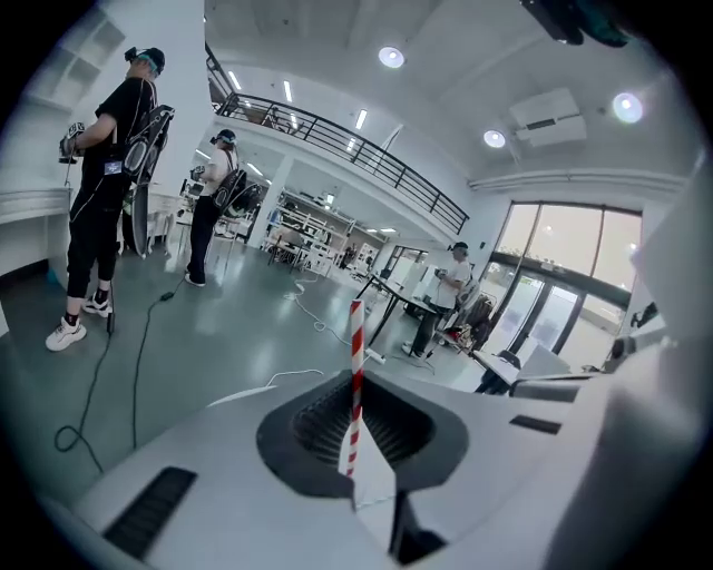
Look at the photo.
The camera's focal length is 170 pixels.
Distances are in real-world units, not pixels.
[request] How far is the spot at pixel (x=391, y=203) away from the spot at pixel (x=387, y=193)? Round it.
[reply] 0.3 m
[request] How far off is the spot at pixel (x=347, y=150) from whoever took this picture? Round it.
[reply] 4.0 m
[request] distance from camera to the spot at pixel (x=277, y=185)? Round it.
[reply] 3.7 m
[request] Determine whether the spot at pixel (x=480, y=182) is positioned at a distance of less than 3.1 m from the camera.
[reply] No
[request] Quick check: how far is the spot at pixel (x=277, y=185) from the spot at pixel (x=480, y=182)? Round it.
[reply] 6.2 m
